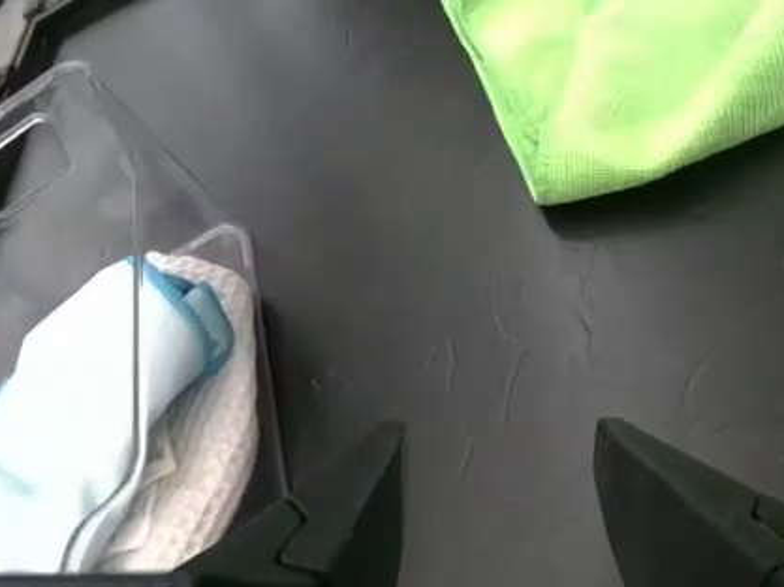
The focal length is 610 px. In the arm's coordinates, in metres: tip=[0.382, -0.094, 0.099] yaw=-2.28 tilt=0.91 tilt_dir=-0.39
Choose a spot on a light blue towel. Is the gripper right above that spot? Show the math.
Light blue towel: pixel (27, 520)
Where the gripper would land: (602, 546)
Gap right in the picture ≈ -0.206 m
Gap up in the picture ≈ 0.016 m
Picture right, in the arm's axes = (cos(yaw), sin(yaw)) = (cos(-2.28), sin(-2.28)) = (-0.651, -0.759)
Picture up, in the arm's axes = (-sin(yaw), cos(yaw)) = (0.759, -0.651)
Move = gap right * picture right + gap up * picture up = -0.206 * (-0.651, -0.759) + 0.016 * (0.759, -0.651) = (0.146, 0.146) m
Goal = tip + move = (0.382, -0.094) + (0.146, 0.146) = (0.528, 0.052) m
Distance to move = sqrt(0.146^2 + 0.146^2) = 0.206 m
Lined up (within 0.02 m)? 0.206 >= 0.02, so no
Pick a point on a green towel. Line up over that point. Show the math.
Green towel: pixel (634, 83)
Where the gripper would land: (602, 546)
Gap right in the picture ≈ 0.037 m
Gap up in the picture ≈ 0.166 m
Picture right, in the arm's axes = (cos(yaw), sin(yaw)) = (cos(-2.28), sin(-2.28)) = (-0.651, -0.759)
Picture up, in the arm's axes = (-sin(yaw), cos(yaw)) = (0.759, -0.651)
Move = gap right * picture right + gap up * picture up = 0.037 * (-0.651, -0.759) + 0.166 * (0.759, -0.651) = (0.102, -0.136) m
Goal = tip + move = (0.382, -0.094) + (0.102, -0.136) = (0.484, -0.230) m
Distance to move = sqrt(0.102^2 + (-0.136)^2) = 0.170 m
Lined up before the move (within 0.02 m)? 0.170 >= 0.02, so no
